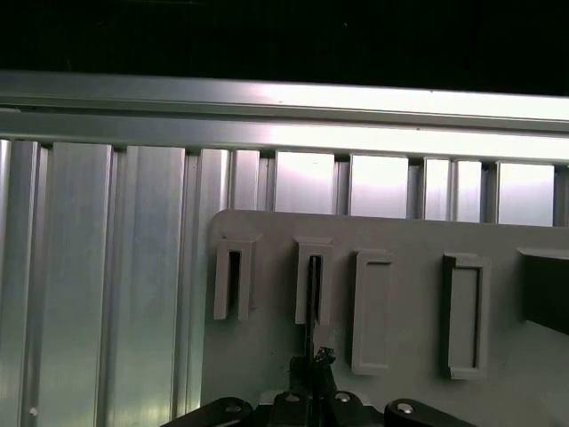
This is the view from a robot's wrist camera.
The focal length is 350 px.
Query: Depth of the ram near column 313, row 288 from the viewer? Answer in cm. A rough figure will do. Say it as you would aloud.
Result: Sixteen centimetres
Query: Could you work out the distance between the ram near column 313, row 288 and pixel column 127, row 262? Answer in cm. A rough figure will do. Say it as you would aloud.
Result: Ten centimetres
Query: What's the camera's distance to pixel column 536, row 145? Answer in cm. A rough figure will do. Say it as you would aloud.
Result: Nineteen centimetres
Query: Tell me how far into the scene pixel column 152, row 342 sits, measured from the camera. Answer in cm. A rough figure will do. Say it as you would aloud.
Result: Eighteen centimetres
Query: Depth to pixel column 425, row 360, please. Answer in cm. A rough figure will do. Say it as you would aloud.
Result: Eighteen centimetres
Query: Depth reading at pixel column 95, row 266? Answer in cm. A rough figure will do. Say it as you would aloud.
Result: Eighteen centimetres
